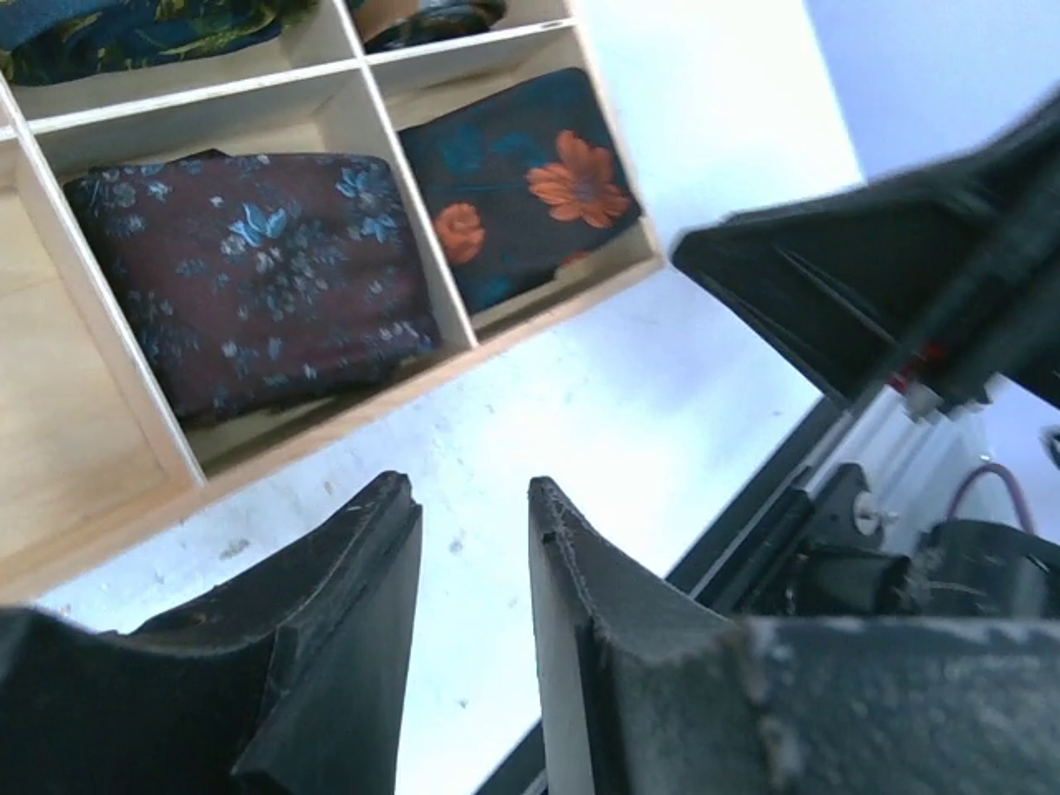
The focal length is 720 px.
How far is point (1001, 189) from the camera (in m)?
0.181
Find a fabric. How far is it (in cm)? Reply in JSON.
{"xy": [255, 249], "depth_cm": 20.7}
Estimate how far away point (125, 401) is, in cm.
24.1
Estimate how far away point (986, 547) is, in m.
0.352
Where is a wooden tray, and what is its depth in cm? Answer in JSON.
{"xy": [2, 459], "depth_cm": 22.2}
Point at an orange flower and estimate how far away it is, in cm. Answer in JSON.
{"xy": [582, 194], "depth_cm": 27.8}
